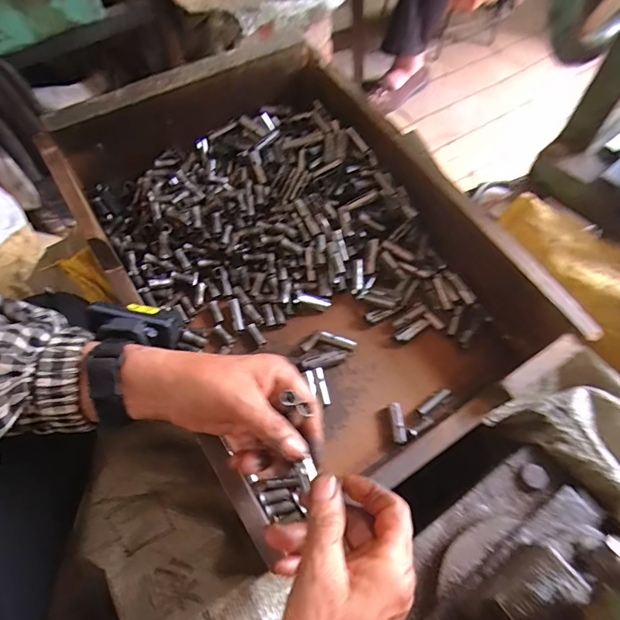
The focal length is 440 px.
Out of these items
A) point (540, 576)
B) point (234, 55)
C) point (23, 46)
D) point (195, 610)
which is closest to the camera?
point (540, 576)

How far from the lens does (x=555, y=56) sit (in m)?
0.488

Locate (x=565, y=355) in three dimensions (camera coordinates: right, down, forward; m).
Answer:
(0.220, 0.039, 0.380)

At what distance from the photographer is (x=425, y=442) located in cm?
36.6

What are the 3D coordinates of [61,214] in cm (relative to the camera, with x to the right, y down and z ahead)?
(-59.0, -22.6, 104.8)

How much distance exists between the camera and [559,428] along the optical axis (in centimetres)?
38.1

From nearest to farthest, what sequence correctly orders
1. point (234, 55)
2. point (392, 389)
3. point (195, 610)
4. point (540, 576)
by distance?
point (540, 576)
point (195, 610)
point (392, 389)
point (234, 55)

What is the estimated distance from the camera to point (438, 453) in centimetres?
36.9

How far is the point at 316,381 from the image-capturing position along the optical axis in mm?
426

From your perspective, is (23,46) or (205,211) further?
(23,46)

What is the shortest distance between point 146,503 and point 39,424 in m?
0.116

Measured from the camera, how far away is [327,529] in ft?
0.824

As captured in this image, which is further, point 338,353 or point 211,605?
point 338,353

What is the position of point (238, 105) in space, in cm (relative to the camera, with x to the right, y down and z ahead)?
(-8.4, -24.2, 52.3)

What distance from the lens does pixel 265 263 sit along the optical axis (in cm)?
47.8

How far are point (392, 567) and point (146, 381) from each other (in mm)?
200

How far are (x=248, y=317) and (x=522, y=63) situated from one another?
1.463m

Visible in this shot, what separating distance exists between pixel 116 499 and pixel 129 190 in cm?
32.7

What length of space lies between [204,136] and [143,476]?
37.7cm

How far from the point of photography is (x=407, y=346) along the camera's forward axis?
1.500 feet

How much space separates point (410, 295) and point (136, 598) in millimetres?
375

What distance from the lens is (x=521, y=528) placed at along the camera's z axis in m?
0.343

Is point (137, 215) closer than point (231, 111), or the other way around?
point (137, 215)
